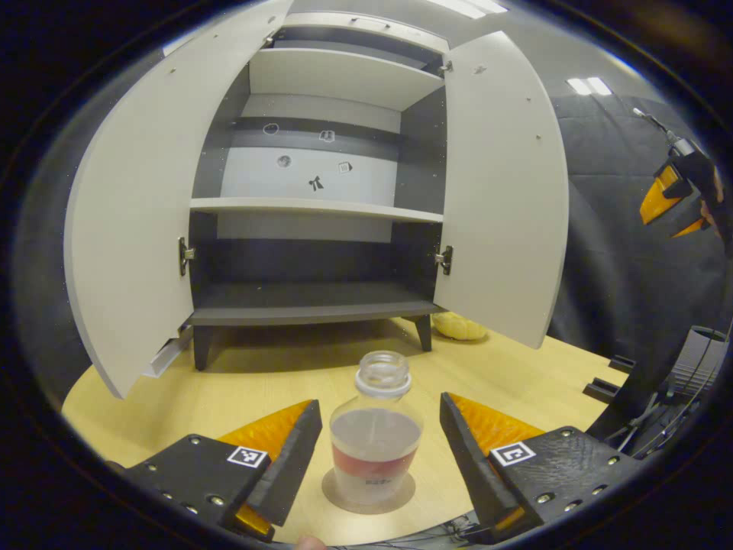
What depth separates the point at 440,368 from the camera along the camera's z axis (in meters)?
0.45

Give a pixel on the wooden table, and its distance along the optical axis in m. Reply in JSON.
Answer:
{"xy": [250, 389], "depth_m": 0.335}

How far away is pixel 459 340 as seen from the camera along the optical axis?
580 mm

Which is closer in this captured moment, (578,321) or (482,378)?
(482,378)

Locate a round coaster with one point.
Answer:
[401,494]

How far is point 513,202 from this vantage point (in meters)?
0.31

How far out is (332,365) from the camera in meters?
0.45

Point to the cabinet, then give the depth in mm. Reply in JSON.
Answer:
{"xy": [314, 191], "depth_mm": 644}

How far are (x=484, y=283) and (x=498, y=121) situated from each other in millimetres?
342

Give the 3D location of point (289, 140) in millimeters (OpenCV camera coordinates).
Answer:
(-219, -434, 570)

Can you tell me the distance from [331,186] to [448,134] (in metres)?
0.36

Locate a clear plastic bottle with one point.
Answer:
(375, 428)

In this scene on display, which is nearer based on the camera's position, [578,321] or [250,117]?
[250,117]

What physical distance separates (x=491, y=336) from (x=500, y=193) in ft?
1.49

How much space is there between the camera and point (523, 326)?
297 millimetres

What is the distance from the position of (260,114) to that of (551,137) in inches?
27.98

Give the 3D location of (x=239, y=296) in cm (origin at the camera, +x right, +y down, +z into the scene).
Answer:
(-27.0, 4.9, 46.8)

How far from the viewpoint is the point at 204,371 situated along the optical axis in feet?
1.16

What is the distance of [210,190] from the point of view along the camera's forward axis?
17.02 inches

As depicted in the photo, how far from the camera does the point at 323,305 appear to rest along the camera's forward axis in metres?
0.46

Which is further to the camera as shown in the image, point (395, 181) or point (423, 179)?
point (395, 181)
